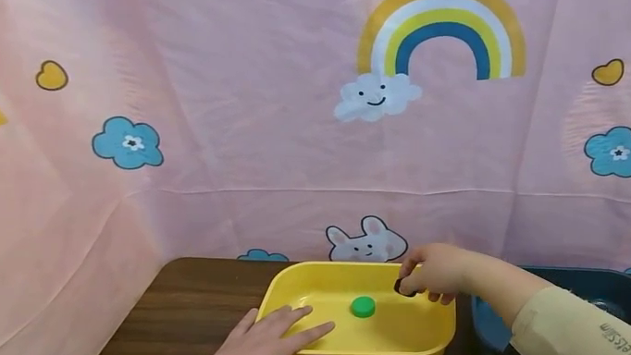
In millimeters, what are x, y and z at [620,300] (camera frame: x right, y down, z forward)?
(411, 182, 514)

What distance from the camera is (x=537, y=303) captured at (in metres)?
0.33

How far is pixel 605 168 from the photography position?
51.4 cm

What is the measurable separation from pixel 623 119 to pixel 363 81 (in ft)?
1.03

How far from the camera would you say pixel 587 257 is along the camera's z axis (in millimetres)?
595

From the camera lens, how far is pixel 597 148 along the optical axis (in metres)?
0.50

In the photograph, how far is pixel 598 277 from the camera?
53.9cm

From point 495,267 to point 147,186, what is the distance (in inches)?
20.28

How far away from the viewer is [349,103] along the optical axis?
55.3 cm

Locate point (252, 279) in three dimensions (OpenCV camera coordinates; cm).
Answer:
(-9.8, 17.9, 73.1)

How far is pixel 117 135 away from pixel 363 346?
0.44 meters

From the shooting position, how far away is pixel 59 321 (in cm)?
55.3

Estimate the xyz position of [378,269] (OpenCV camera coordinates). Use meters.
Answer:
(0.092, 0.153, 0.657)

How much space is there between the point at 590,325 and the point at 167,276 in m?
0.62

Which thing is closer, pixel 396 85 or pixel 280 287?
pixel 396 85

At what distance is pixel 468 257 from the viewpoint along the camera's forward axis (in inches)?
16.79

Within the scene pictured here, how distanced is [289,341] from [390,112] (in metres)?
0.32

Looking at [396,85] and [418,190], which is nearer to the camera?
[396,85]

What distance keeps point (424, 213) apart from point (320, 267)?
17.5cm

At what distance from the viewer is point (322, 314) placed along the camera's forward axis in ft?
2.01
